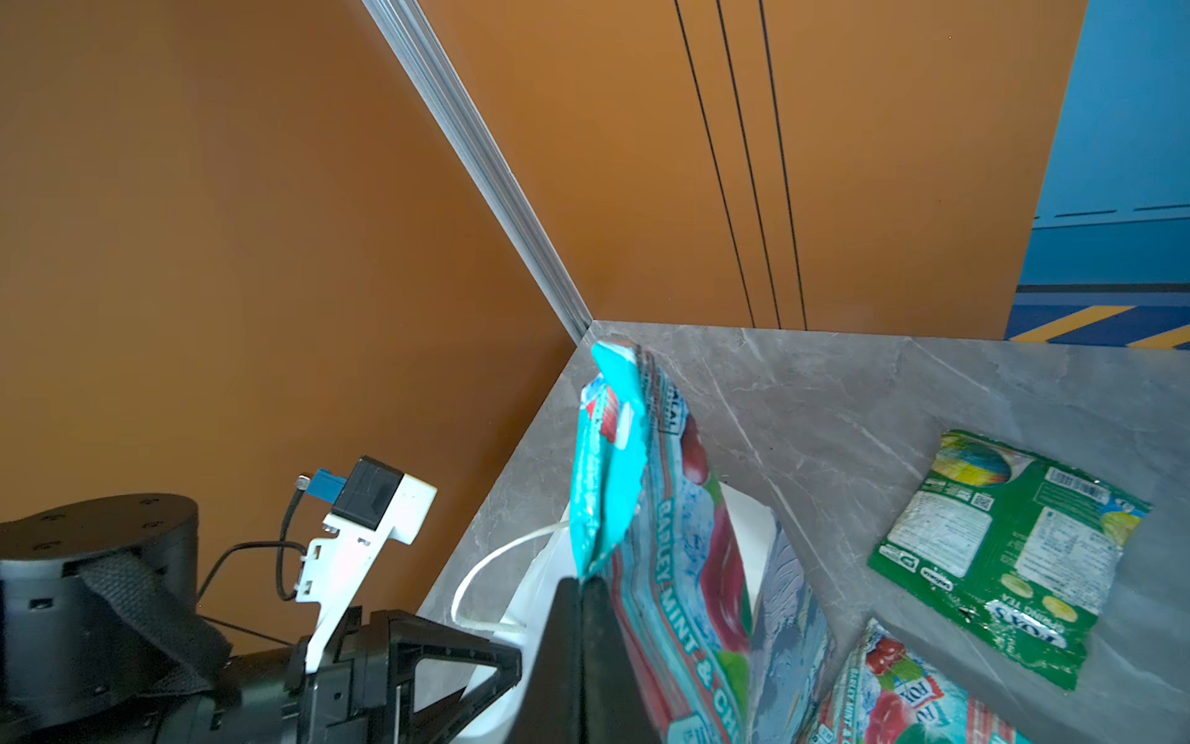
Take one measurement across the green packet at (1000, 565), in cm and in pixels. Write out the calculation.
Actual span ≈ 15.8 cm
Endpoints: (968, 629), (1055, 460)
Span in the image = sqrt((1055 - 968)^2 + (629 - 460)^2) = 190 px
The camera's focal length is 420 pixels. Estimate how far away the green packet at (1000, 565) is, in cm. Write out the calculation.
Depth = focal length * actual span / span in the image = 420 * 15.8 / 190 = 34.9 cm
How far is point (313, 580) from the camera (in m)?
0.224
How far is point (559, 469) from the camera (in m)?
0.656
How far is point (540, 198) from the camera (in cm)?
67.7
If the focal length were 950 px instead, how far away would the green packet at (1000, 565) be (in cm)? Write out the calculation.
Depth = focal length * actual span / span in the image = 950 * 15.8 / 190 = 79.0 cm
